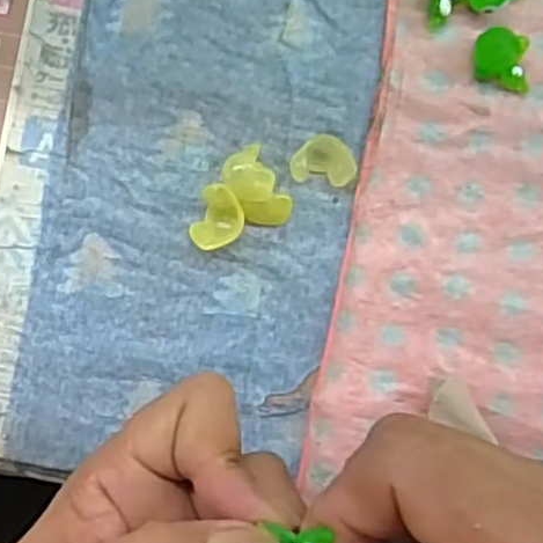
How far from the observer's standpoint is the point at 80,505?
229mm

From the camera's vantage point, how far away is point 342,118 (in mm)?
290

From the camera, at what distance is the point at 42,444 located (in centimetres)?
28.8

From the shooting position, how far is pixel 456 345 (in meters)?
0.296

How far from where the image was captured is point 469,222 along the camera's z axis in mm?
296

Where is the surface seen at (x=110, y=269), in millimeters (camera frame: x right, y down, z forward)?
(-61, -1, 288)

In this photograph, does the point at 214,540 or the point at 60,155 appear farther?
the point at 60,155

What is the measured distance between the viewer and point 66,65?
287 millimetres

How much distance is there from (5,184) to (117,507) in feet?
0.430

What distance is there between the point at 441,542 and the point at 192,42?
19.6 centimetres

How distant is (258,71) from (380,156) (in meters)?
0.057

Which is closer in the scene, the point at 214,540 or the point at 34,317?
the point at 214,540

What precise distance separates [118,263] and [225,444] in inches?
3.51

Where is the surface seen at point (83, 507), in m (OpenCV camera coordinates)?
(-0.056, 0.070, 0.229)

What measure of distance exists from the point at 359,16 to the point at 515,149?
78mm

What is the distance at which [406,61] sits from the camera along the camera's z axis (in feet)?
0.954

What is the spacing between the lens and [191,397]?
23.5 cm

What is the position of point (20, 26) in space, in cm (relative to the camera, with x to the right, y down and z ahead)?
(-9.9, -9.6, 28.8)

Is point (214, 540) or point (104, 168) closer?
point (214, 540)

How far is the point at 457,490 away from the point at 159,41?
194mm

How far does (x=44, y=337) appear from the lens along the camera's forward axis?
0.287 metres
